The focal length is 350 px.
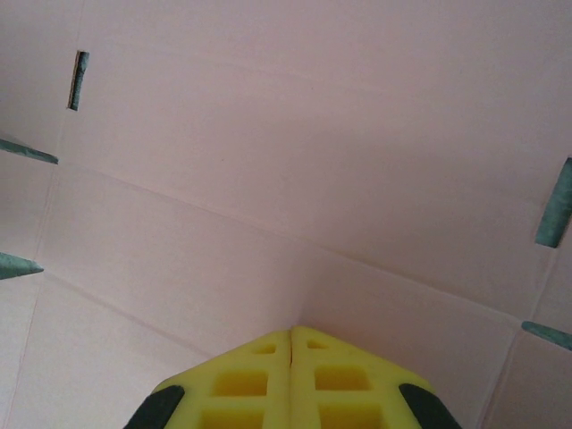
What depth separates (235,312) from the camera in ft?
0.336

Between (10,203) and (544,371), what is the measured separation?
17.6 centimetres

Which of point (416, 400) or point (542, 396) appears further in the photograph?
point (542, 396)

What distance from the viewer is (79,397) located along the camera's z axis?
121 millimetres

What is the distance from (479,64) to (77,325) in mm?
146

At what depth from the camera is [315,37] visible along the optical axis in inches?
3.74

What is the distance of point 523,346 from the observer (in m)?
0.080

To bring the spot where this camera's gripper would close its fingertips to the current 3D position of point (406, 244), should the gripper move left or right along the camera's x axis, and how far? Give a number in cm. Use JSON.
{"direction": "right", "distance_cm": 2.9}

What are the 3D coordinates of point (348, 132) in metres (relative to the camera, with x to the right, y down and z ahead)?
(0.016, -0.022, 0.092)

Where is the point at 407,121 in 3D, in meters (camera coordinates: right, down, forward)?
(0.030, -0.024, 0.088)

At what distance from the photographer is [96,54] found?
0.118 meters

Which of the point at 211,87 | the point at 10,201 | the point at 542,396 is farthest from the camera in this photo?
the point at 10,201

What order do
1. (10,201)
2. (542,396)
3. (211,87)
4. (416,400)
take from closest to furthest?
1. (416,400)
2. (542,396)
3. (211,87)
4. (10,201)

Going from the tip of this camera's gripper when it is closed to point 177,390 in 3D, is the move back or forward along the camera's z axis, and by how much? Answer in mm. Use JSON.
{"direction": "back", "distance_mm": 30}

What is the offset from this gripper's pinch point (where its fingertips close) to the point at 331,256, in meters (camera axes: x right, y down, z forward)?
(0.011, -0.024, 0.001)

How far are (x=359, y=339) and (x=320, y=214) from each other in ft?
0.113

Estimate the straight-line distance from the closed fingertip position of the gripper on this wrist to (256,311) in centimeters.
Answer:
1.4

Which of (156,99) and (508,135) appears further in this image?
(156,99)

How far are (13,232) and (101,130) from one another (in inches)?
2.16

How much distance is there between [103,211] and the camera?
0.117m

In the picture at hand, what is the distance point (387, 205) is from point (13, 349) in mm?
145

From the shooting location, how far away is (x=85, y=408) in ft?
0.394

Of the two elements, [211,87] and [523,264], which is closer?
[523,264]

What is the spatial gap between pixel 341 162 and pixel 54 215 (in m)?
0.104

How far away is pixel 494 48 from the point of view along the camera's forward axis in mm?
82

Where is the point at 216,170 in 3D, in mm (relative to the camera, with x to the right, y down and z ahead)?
(-21, -13, 104)

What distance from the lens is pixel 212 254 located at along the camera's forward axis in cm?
10.5
